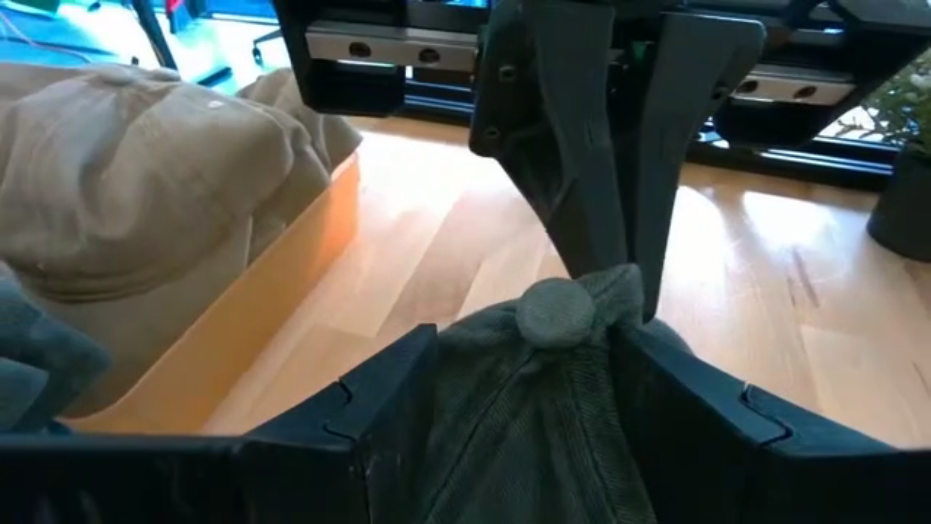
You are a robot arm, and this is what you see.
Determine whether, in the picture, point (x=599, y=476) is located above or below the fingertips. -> Point (x=599, y=476) appears below the fingertips in the picture.
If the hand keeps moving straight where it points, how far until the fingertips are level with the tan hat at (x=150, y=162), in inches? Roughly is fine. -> 6 inches.
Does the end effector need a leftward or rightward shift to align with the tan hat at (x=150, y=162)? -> Pretty sure it's left.
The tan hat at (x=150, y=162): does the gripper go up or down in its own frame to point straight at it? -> Go up.
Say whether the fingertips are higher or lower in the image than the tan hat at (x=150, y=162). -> The fingertips are lower in the image.
